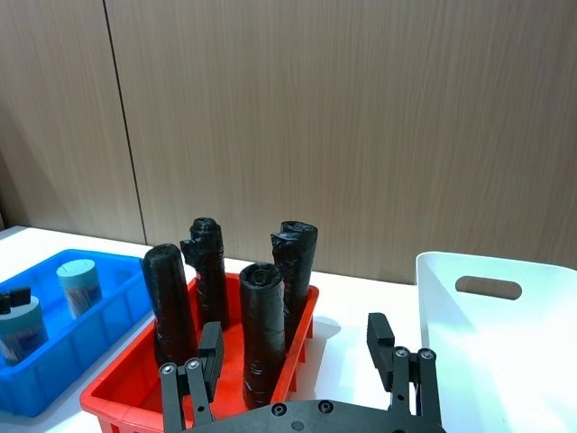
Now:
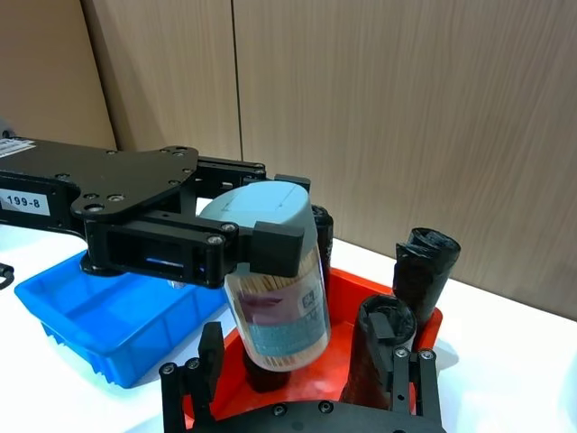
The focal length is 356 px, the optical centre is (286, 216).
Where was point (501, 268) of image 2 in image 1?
[366, 256]
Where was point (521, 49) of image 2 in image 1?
[341, 90]
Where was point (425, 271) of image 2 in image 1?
[294, 251]
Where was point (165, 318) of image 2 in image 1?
[73, 339]
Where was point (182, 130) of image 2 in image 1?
[75, 181]
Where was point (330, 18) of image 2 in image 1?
[202, 74]
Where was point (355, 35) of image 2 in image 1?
[224, 86]
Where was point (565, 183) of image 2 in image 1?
[390, 182]
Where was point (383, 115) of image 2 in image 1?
[256, 146]
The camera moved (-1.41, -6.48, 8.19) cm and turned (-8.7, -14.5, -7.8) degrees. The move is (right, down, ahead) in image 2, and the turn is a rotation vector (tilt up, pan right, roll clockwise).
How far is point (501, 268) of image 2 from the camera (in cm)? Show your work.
In image 1: (366, 256)
Lens distortion: small
With the camera's turn undone = (366, 256) rotated by (8.7, 14.5, 7.8) degrees = (464, 221)
Parallax in y = 221 − 268 = -47 px
Pixels from centre = 221 − 216 = 5 px
Depth = (focal length × move down − pixels from centre × move ahead) / parallax = (356 × (-6.48) − 5 × 8.19) / (-47) = (-2306.88 − 40.95) / (-47) = -2347.83 / (-47) = 50.0 cm
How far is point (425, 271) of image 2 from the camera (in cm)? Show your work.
In image 1: (294, 251)
Lens distortion: small
With the camera's turn undone = (294, 251) rotated by (8.7, 14.5, 7.8) degrees = (385, 204)
Parallax in y = 204 − 271 = -67 px
Pixels from centre = 204 − 216 = -12 px
Depth = (focal length × move down − pixels from centre × move ahead) / parallax = (356 × (-6.48) − (-12) × 8.19) / (-67) = (-2306.88 − (-98.28)) / (-67) = -2208.6 / (-67) = 33.0 cm
